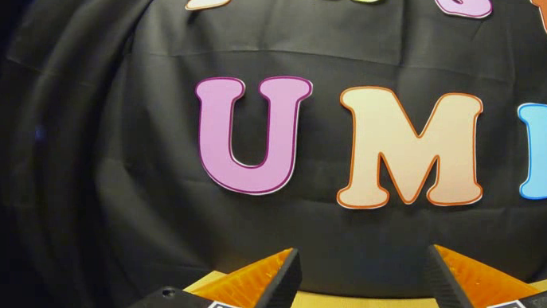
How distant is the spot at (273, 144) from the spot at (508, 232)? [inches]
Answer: 24.4 in.
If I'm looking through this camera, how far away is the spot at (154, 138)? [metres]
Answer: 0.710 m.
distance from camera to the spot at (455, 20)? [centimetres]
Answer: 45.7 cm.
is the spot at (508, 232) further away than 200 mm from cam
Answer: Yep.
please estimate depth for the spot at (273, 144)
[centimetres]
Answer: 57.2 cm.
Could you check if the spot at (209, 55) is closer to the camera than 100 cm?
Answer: Yep.
